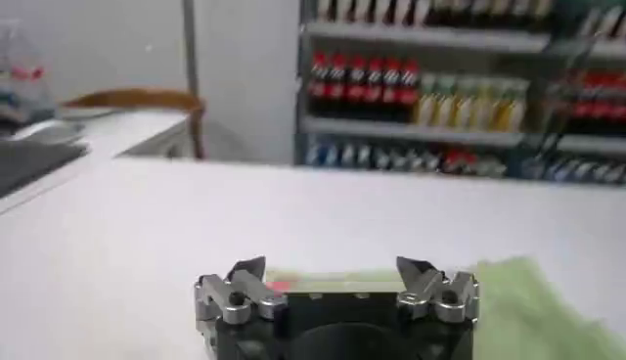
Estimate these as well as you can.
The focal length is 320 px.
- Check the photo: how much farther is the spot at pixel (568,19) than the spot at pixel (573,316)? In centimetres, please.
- About 81.4 cm
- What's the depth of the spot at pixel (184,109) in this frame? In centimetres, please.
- About 152.5 cm
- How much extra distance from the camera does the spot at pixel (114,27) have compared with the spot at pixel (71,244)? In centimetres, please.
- About 137.8 cm
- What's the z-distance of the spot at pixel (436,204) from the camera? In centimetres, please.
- About 50.3 cm
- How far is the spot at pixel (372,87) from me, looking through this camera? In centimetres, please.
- About 126.1 cm
